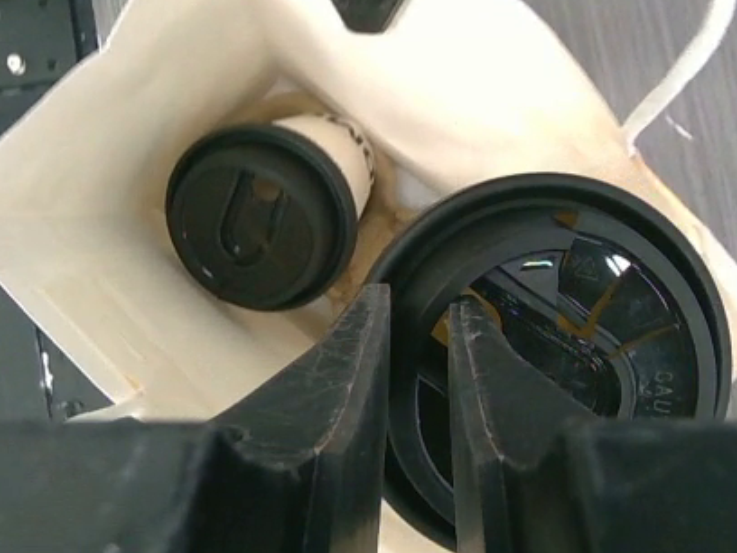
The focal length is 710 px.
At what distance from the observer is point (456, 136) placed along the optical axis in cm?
25.1

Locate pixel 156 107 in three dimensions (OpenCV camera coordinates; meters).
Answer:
(-0.078, -0.063, 0.265)

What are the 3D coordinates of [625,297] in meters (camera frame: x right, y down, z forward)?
(0.056, 0.005, 0.149)

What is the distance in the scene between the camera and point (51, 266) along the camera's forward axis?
0.229 metres

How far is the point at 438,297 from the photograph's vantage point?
148mm

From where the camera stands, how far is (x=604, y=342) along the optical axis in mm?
152

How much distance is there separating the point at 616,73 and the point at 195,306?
0.329m

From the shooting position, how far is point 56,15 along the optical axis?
447mm

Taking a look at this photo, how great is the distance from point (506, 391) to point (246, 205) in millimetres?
235

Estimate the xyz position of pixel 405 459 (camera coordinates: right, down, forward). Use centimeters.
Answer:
(0.8, 3.8, 15.1)

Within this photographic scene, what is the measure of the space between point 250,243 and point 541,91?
0.152m

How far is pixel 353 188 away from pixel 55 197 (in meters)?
0.121

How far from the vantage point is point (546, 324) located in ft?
0.504

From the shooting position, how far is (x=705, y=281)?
151 millimetres

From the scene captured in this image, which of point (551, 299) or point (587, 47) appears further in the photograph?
point (587, 47)

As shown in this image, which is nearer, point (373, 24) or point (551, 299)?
point (551, 299)

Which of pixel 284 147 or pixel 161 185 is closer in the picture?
pixel 284 147

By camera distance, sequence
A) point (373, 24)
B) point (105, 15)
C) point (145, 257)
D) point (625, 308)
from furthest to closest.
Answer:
point (105, 15) > point (145, 257) > point (373, 24) > point (625, 308)

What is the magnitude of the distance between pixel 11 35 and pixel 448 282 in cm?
41.2

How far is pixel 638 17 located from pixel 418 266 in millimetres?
396

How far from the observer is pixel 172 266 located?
0.312 meters

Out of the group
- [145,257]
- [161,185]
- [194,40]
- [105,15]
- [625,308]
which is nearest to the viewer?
[625,308]

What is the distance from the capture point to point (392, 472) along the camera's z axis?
154 mm
